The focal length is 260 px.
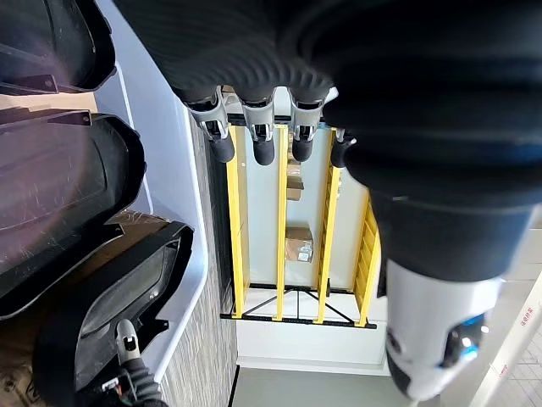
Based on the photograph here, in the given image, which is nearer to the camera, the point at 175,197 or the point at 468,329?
the point at 468,329

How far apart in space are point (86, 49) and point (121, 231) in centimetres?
17.2

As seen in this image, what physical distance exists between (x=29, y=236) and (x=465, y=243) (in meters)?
0.274

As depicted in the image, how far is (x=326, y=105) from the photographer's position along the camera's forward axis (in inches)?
2.68

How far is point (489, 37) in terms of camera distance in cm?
4.0

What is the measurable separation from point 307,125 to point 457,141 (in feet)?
0.408

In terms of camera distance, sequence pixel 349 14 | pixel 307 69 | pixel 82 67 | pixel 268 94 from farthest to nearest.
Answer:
pixel 82 67, pixel 268 94, pixel 307 69, pixel 349 14

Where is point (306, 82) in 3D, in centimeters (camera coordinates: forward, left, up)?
(9.0, -1.0, 4.6)

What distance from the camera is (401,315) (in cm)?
7.1

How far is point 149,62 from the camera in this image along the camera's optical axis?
0.307 m

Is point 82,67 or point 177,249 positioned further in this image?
point 177,249

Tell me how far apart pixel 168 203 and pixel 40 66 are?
0.209m

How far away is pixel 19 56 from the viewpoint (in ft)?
0.597

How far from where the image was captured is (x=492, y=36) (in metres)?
0.039

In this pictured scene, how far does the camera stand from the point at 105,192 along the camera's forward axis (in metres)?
0.286

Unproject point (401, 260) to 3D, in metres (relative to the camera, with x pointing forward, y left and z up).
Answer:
(0.065, -0.030, -0.010)

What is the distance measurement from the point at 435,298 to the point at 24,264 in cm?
26.8

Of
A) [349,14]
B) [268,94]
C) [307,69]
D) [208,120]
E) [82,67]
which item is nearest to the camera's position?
[349,14]

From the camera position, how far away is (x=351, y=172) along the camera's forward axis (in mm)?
68

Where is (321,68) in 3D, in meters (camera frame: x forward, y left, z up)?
(0.062, -0.010, 0.035)

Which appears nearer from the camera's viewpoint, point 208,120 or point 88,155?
point 208,120

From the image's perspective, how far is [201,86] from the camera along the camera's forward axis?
0.305ft

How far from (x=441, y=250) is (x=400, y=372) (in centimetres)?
4.3
